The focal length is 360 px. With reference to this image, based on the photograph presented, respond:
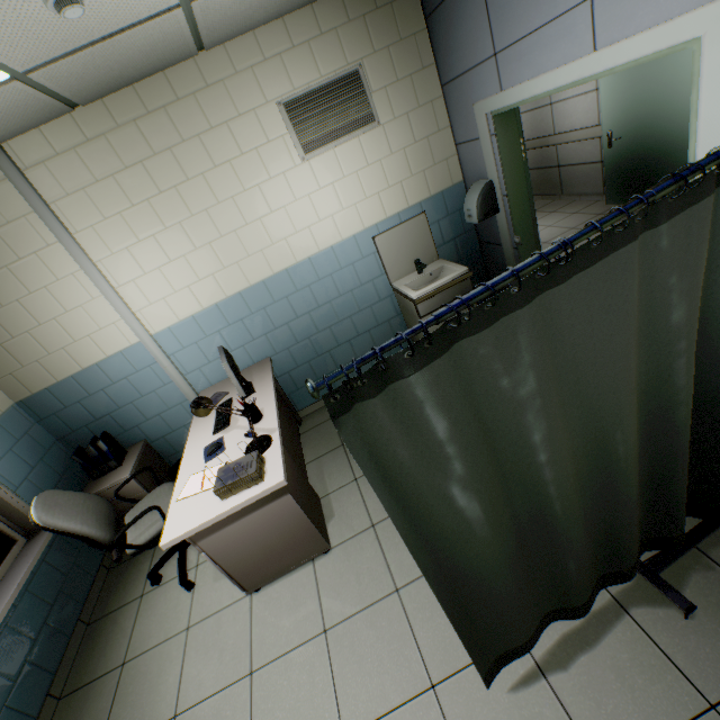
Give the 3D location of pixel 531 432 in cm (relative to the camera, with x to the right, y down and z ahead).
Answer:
(51, 22, 107)

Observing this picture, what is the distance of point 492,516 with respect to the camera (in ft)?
3.73

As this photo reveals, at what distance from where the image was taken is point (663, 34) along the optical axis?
161cm

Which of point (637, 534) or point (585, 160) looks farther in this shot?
point (585, 160)

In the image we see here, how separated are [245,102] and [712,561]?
4.22 m

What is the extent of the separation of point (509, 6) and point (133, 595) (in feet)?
16.8

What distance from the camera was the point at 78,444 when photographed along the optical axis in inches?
144

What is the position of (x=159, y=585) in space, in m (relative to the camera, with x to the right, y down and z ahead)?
(-1.68, 1.88, 3.01)

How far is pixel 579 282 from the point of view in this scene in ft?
3.08

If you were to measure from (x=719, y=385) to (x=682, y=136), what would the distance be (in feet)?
16.2

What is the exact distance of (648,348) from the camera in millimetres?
1162

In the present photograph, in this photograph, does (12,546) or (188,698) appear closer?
(188,698)

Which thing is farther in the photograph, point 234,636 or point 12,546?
point 12,546

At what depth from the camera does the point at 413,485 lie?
1.01 m

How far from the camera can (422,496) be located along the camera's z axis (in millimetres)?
1045

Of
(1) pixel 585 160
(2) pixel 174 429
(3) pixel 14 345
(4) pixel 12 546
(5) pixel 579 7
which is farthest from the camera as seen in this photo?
(1) pixel 585 160

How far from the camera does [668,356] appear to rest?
1174mm

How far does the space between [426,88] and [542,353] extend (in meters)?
3.31

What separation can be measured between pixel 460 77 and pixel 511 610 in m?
3.65

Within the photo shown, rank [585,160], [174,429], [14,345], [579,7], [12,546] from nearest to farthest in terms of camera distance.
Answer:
[579,7]
[12,546]
[14,345]
[174,429]
[585,160]

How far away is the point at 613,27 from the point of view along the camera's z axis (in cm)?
178

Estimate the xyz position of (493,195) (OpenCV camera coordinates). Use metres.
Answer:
(1.20, -1.48, 3.23)

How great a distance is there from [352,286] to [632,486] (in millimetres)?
2926
